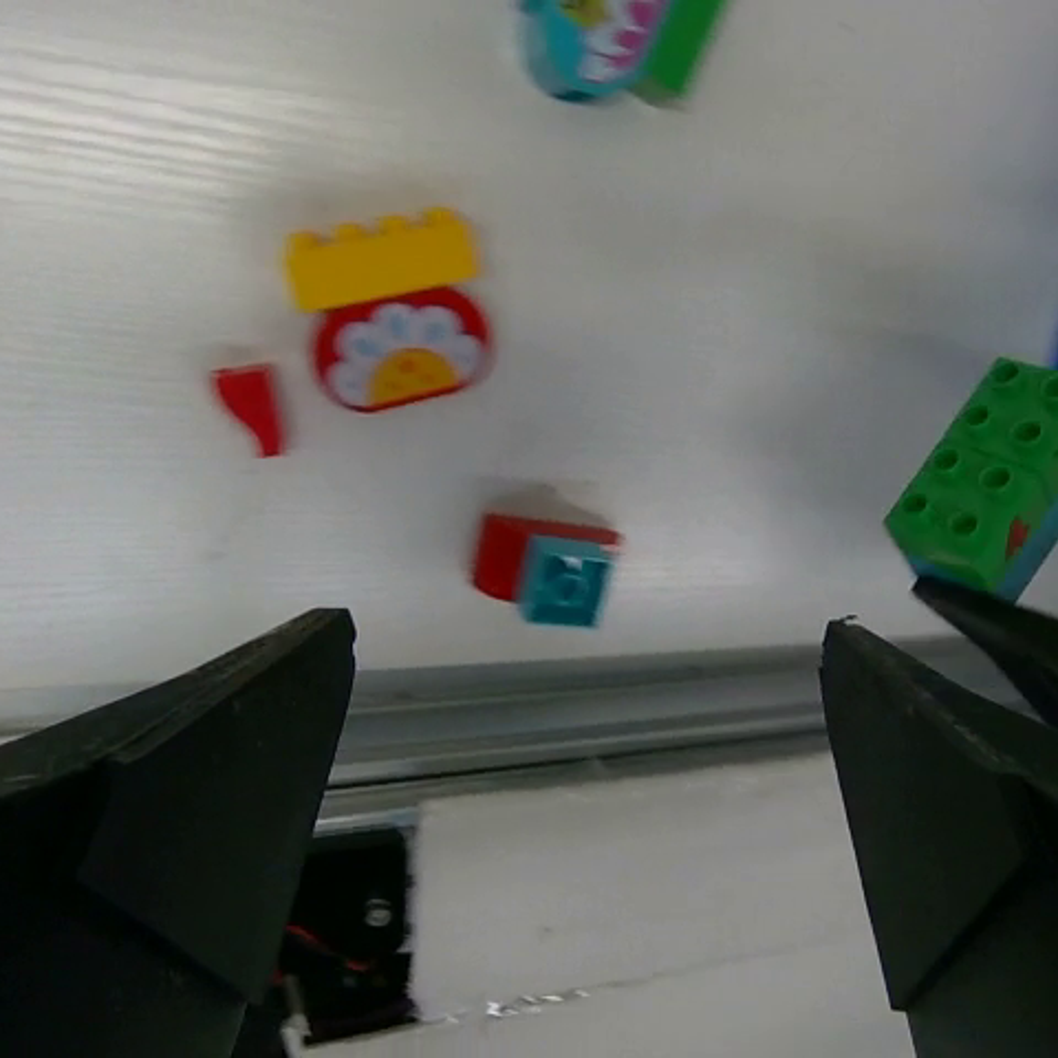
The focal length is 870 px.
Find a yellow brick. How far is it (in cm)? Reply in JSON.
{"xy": [393, 258], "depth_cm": 29.0}
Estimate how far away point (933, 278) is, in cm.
39.4
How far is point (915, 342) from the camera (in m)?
0.404
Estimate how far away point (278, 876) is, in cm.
11.9
